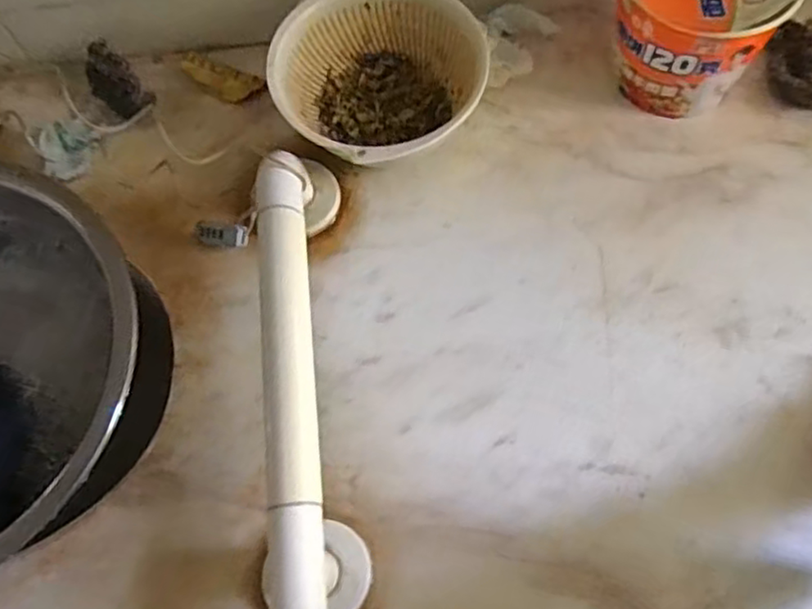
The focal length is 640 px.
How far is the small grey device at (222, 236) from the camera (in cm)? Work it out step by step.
Edges: (194, 233), (249, 236)
True size ≈ 4.6 cm
Apparent size = √((249 − 194)² + (236 − 233)²) = 55 px
Distance from the camera = focal length × true size / apparent size = 640 × 4.6 / 55 = 53.5 cm
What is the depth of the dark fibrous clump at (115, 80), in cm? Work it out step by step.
Edges: (87, 46), (138, 114)
True size ≈ 7.7 cm
Apparent size = √((138 − 87)² + (114 − 46)²) = 85 px
Distance from the camera = focal length × true size / apparent size = 640 × 7.7 / 85 = 58.0 cm
